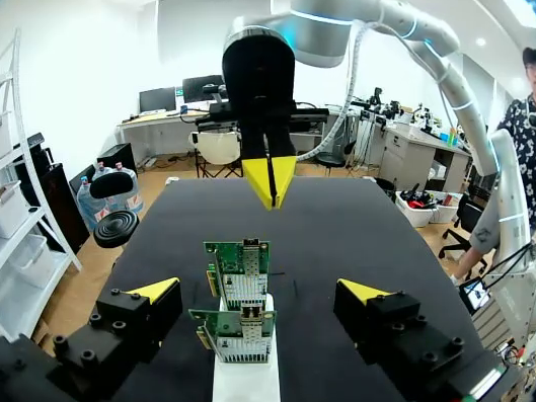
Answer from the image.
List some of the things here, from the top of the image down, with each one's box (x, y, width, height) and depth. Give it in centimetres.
black monitor: [182, 75, 42, 28], 243.1 cm
black monitor: [139, 87, 37, 25], 257.8 cm
white chair: [189, 132, 53, 46], 175.3 cm
black round stool: [315, 152, 31, 23], 191.7 cm
clear water bottle: [114, 162, 29, 52], 170.2 cm
black office chair: [90, 172, 50, 76], 101.9 cm
clear water bottle: [77, 176, 33, 55], 146.1 cm
white storage bin: [396, 191, 40, 37], 149.0 cm
black round stool: [93, 211, 46, 37], 101.9 cm

